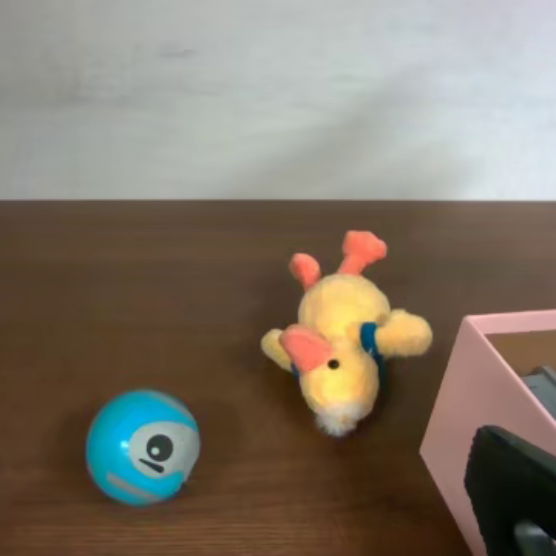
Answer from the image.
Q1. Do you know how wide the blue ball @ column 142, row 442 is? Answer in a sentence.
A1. A gripper closing on the blue ball @ column 142, row 442 needs an opening of about 55 millimetres.

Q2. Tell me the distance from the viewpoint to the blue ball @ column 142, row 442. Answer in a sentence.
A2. The blue ball @ column 142, row 442 sits 240 millimetres from the camera.

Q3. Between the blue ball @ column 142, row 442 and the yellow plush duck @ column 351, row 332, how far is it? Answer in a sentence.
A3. The Euclidean distance from the yellow plush duck @ column 351, row 332 to the blue ball @ column 142, row 442 measures 154 millimetres.

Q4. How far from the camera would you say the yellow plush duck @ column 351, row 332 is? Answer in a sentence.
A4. From the lens, the yellow plush duck @ column 351, row 332 is about 327 millimetres away.

